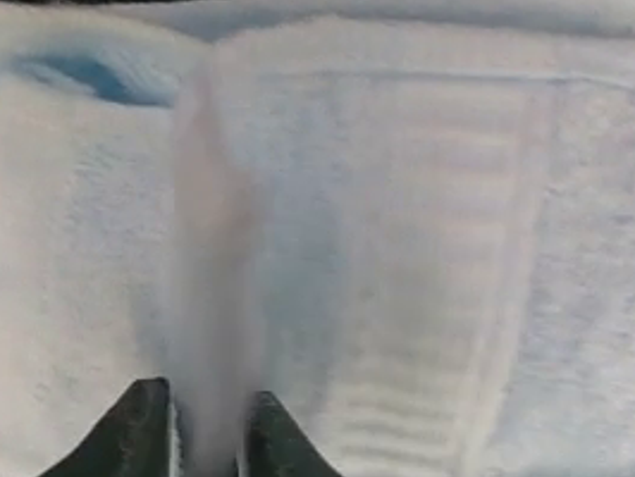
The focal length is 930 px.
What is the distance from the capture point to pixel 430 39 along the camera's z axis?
5.66 inches

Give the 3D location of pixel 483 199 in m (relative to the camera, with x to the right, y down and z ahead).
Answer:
(0.026, -0.006, 0.150)

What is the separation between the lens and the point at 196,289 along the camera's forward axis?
0.160 meters

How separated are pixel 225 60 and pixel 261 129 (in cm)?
1.2

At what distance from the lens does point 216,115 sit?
15.0 cm

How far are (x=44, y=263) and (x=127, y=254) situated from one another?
1.6cm

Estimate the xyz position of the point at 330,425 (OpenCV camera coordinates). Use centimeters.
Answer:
(0.2, 3.4, 16.7)

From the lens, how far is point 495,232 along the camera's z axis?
0.152 metres

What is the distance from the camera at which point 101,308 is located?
0.538ft

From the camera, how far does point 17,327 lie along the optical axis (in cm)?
16.9

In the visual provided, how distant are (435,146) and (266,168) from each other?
0.027 m

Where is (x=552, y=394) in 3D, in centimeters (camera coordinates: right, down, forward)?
(3.9, 2.6, 15.9)

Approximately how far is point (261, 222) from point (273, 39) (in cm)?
3.0

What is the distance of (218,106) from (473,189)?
0.139 feet

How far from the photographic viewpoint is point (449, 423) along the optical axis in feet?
0.536

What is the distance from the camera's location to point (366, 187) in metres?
0.152

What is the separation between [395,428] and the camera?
16.5 centimetres
